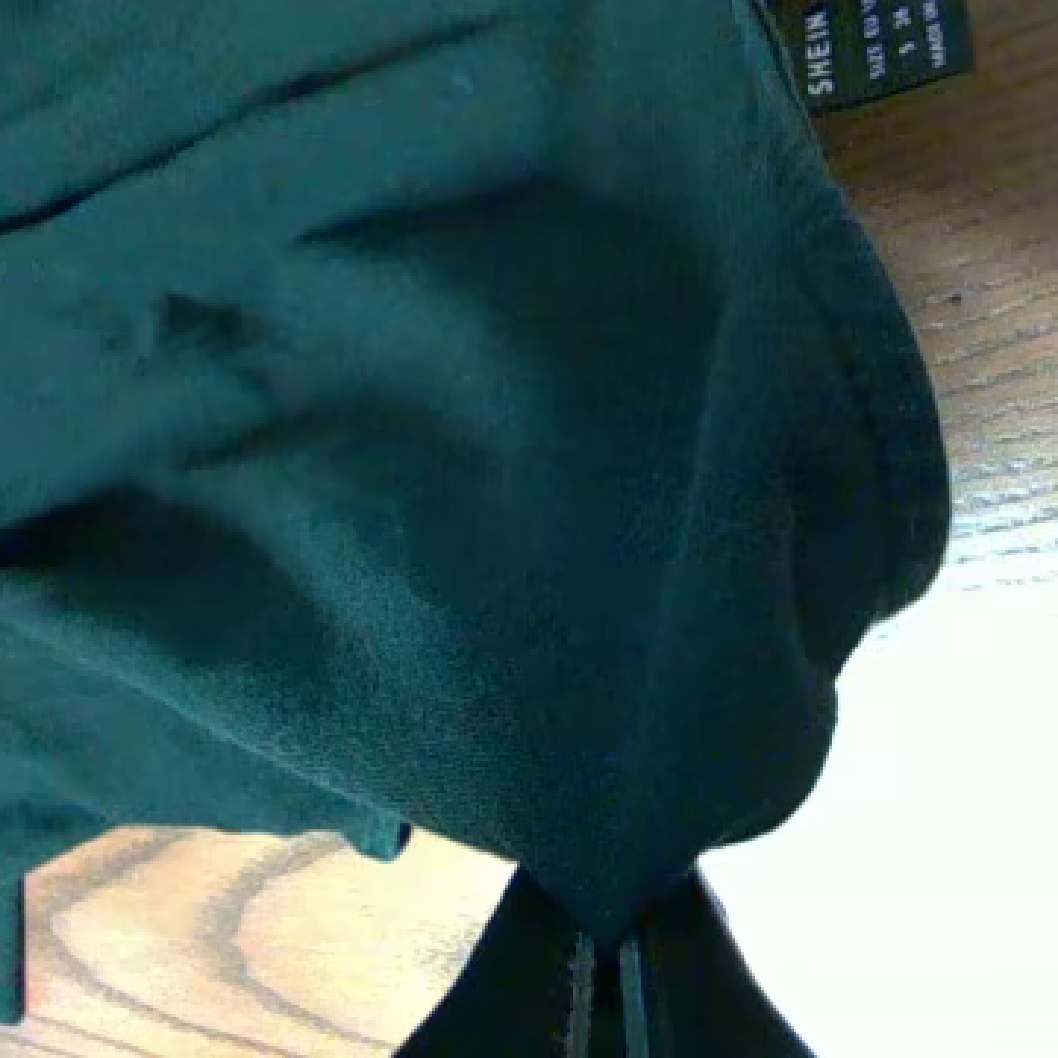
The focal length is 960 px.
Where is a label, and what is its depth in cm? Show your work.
Location: (868, 48)
Endpoints: (789, 55), (971, 55)
Size in pixels = 971 − 789 = 182 px
True size ≈ 3.0 cm
Depth = focal length × true size / size in pixels = 960 × 3.0 / 182 = 15.8 cm
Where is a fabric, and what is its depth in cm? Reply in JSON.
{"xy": [312, 456], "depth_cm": 22.2}
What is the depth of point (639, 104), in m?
0.176
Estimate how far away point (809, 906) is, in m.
0.204
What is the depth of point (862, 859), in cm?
19.6
